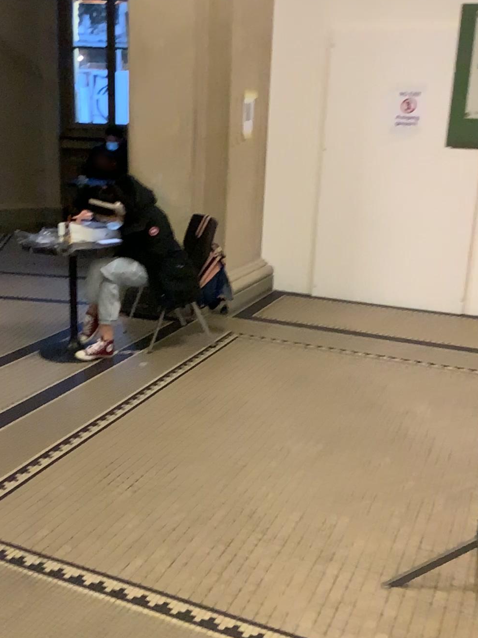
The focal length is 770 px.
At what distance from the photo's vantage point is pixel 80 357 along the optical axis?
14.7 feet

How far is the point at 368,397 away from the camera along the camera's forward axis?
423cm

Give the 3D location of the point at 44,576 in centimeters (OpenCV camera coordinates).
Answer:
(-64, 85, 252)

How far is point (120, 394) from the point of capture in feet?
13.4

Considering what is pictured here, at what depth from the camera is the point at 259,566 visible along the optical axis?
266 cm

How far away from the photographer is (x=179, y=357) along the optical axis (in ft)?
15.3

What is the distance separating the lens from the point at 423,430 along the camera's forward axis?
3.83 metres

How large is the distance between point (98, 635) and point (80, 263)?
8.88ft

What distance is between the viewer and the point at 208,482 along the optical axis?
3.23 metres

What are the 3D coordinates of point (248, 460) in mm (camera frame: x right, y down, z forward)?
(42, 626, 3445)

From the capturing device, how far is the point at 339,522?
2.97 meters

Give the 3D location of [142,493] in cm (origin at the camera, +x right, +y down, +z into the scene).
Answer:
(-39, 70, 310)

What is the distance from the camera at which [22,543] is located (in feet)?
8.84
